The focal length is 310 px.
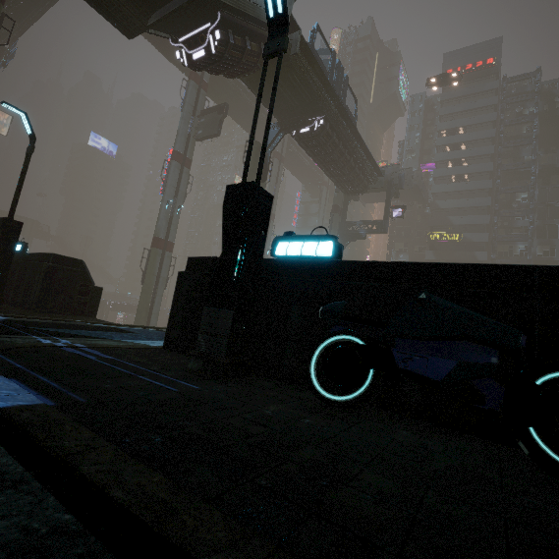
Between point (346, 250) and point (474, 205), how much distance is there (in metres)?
24.5

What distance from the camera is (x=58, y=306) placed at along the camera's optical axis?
10943 mm

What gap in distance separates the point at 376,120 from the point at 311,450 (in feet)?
276

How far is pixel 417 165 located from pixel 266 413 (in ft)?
212

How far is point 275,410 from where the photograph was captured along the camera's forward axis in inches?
131

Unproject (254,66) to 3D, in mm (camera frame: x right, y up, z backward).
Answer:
(-1384, 12472, -18390)

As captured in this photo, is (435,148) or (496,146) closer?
(496,146)

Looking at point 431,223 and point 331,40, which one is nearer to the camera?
point 431,223

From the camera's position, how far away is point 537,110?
4803 centimetres

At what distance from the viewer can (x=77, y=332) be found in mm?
7183

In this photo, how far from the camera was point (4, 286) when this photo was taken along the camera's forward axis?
11.3m

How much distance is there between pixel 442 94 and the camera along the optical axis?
5624cm

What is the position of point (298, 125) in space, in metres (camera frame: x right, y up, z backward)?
(1.52, 12.03, -24.38)

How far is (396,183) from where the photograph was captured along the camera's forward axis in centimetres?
3758

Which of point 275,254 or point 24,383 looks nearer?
point 24,383

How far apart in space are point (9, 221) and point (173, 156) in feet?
75.2

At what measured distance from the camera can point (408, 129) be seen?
60237 millimetres

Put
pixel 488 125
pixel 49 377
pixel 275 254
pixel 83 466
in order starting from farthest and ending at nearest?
pixel 488 125 → pixel 275 254 → pixel 49 377 → pixel 83 466

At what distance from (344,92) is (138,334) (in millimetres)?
24695

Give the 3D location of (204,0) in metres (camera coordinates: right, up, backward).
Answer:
(-3.36, 12.73, -14.43)

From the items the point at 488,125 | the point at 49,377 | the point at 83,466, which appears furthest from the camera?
the point at 488,125

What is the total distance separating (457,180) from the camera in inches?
2057

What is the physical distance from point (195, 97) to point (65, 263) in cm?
2918
